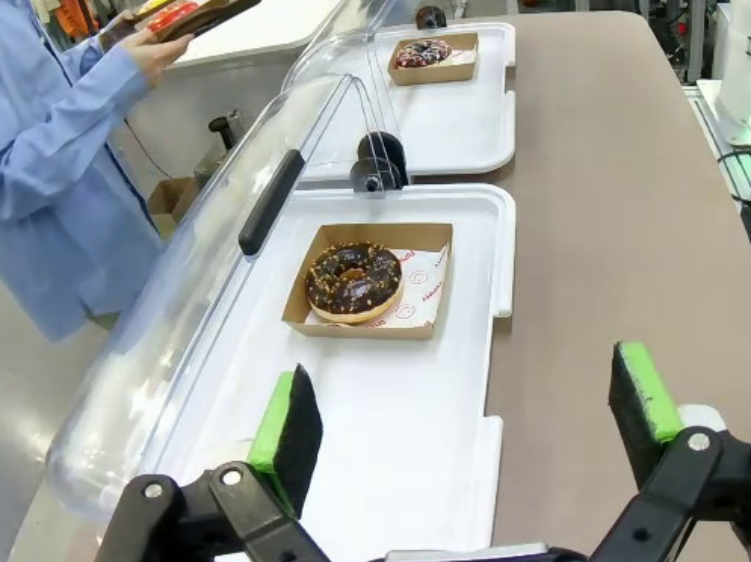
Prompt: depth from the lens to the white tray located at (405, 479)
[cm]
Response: Roughly 37.2 cm.

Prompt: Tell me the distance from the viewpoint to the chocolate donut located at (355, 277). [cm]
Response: Roughly 51.6 cm.

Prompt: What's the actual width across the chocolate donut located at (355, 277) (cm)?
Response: Roughly 8.9 cm.

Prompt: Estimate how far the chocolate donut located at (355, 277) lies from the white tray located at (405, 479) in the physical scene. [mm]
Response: Roughly 203 mm.

